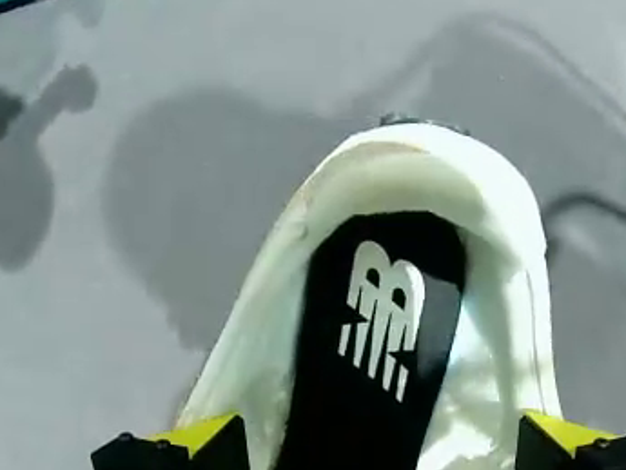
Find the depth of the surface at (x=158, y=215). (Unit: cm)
The depth is 18.8 cm.

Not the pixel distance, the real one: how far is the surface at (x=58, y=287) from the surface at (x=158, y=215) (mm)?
Roughly 78 mm.

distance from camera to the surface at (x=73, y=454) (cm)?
Its depth is about 17.8 cm.

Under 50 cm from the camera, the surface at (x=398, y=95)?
Yes

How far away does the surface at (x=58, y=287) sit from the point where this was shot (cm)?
Looks like 18.7 cm.

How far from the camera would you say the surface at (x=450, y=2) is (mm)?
Looks like 196 mm.

